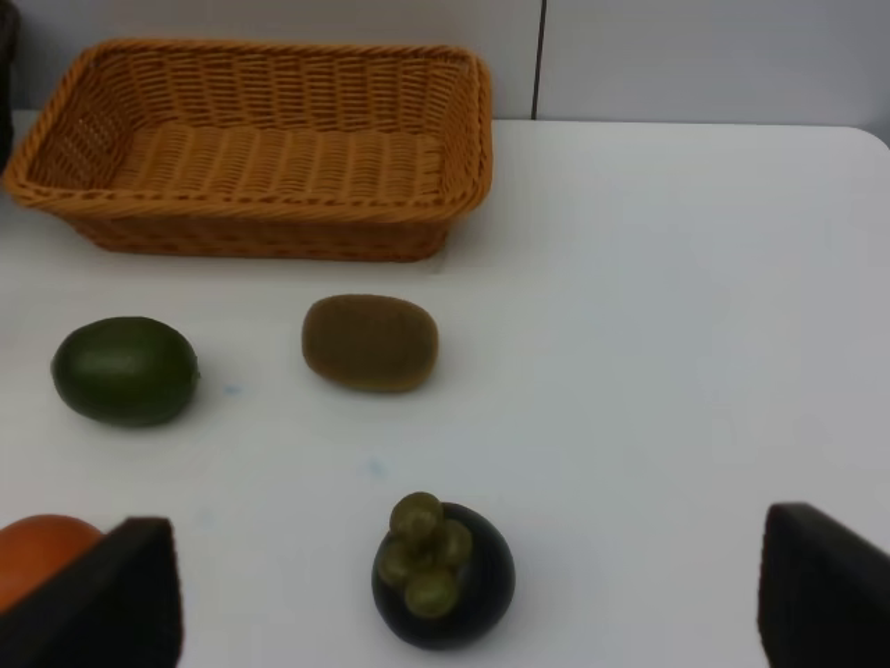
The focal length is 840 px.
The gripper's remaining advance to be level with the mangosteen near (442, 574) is 0.184 m.
